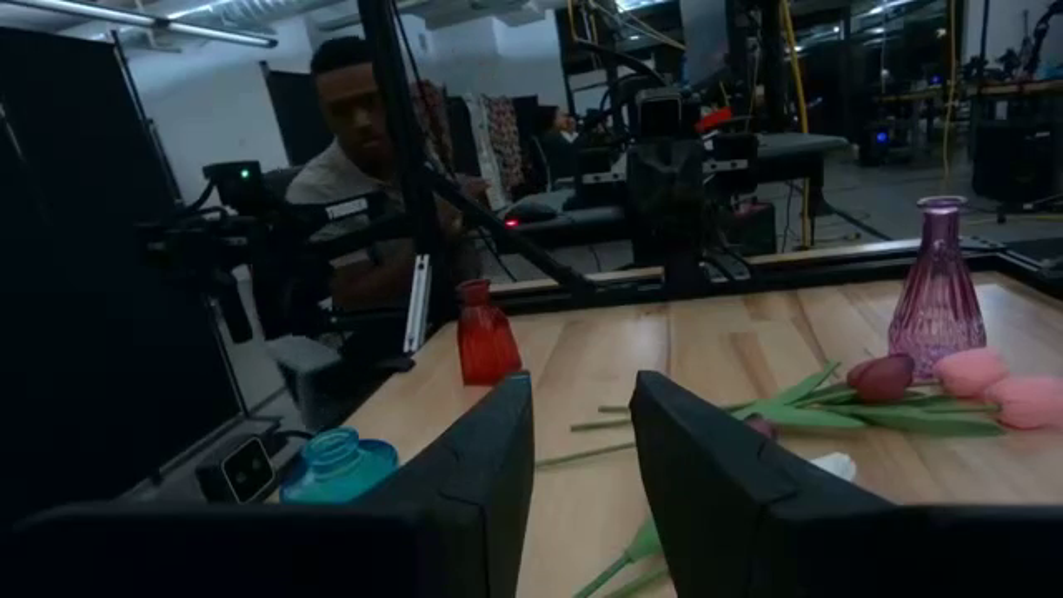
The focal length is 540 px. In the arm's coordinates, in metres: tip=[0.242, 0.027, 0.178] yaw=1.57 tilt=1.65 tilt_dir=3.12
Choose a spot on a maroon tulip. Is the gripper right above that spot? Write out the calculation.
Maroon tulip: pixel (881, 376)
Spot straight below the gripper: below the image
Offset right in the image ≈ 0.220 m
Offset up in the image ≈ 0.263 m
Image right, in the arm's axes = (cos(yaw), sin(yaw)) = (cos(1.57), sin(1.57)) = (0.001, 1.000)
Image up, in the arm's axes = (-sin(yaw), cos(yaw)) = (-1.000, 0.001)
Move = offset right × image right + offset up × image up = 0.220 × (0.001, 1.000) + 0.263 × (-1.000, 0.001) = (-0.263, 0.220) m
New position = tip + move = (0.242, 0.027) + (-0.263, 0.220) = (-0.021, 0.247) m
Distance to move = √((-0.263)² + 0.220²) = 0.343 m
Lined up (within 0.02 m)? 0.343 ≥ 0.02, so no
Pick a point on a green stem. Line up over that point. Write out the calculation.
Green stem: pixel (573, 457)
Spot straight below the gripper: below the image
Offset right in the image ≈ -0.015 m
Offset up in the image ≈ 0.277 m
Image right, in the arm's axes = (cos(yaw), sin(yaw)) = (cos(1.57), sin(1.57)) = (0.001, 1.000)
Image up, in the arm's axes = (-sin(yaw), cos(yaw)) = (-1.000, 0.001)
Move = offset right × image right + offset up × image up = -0.015 × (0.001, 1.000) + 0.277 × (-1.000, 0.001) = (-0.277, -0.015) m
New position = tip + move = (0.242, 0.027) + (-0.277, -0.015) = (-0.035, 0.012) m
Distance to move = √((-0.277)² + (-0.015)²) = 0.277 m
Lined up before the move (within 0.02 m)? 0.277 ≥ 0.02, so no
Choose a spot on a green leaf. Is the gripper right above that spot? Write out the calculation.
Green leaf: pixel (891, 416)
Spot straight below the gripper: below the image
Offset right in the image ≈ 0.218 m
Offset up in the image ≈ 0.248 m
Image right, in the arm's axes = (cos(yaw), sin(yaw)) = (cos(1.57), sin(1.57)) = (0.001, 1.000)
Image up, in the arm's axes = (-sin(yaw), cos(yaw)) = (-1.000, 0.001)
Move = offset right × image right + offset up × image up = 0.218 × (0.001, 1.000) + 0.248 × (-1.000, 0.001) = (-0.248, 0.218) m
New position = tip + move = (0.242, 0.027) + (-0.248, 0.218) = (-0.006, 0.245) m
Distance to move = √((-0.248)² + 0.218²) = 0.330 m
Lined up (within 0.02 m)? 0.330 ≥ 0.02, so no
